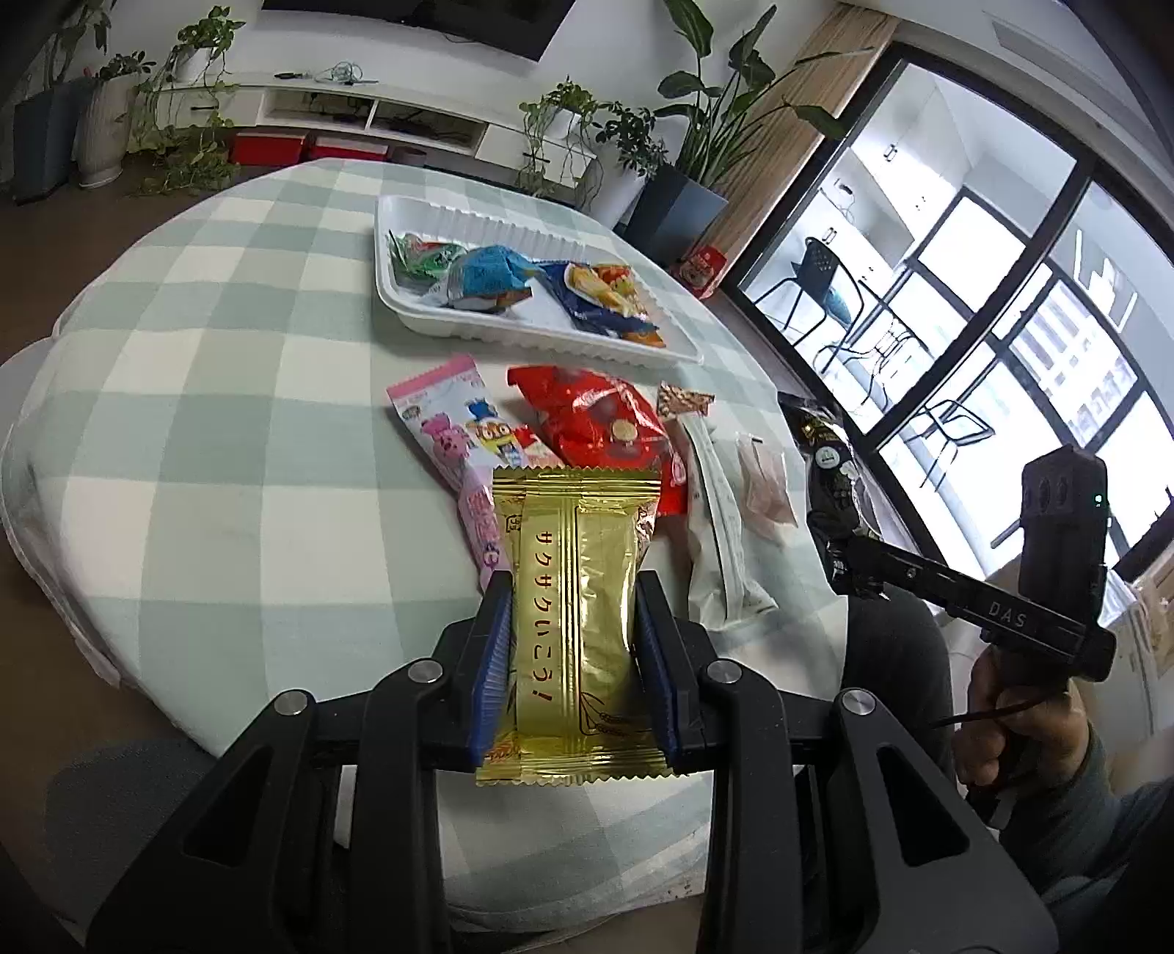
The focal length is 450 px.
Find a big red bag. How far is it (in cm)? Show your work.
Position in the image: (593, 419)
Opposite edges: (507, 373), (685, 471)
Span in pixels = √((685 − 507)² + (471 − 373)²) = 203 px
Actual span ≈ 11.2 cm
Distance from the camera = focal length × actual span ÷ span in pixels = 450 × 11.2 ÷ 203 = 24.8 cm
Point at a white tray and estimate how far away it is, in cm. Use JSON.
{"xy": [438, 323], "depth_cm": 26.3}
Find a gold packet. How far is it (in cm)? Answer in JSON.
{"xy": [577, 528], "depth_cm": 11.9}
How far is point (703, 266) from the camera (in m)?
2.111
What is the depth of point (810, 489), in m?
0.237
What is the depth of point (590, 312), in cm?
34.6
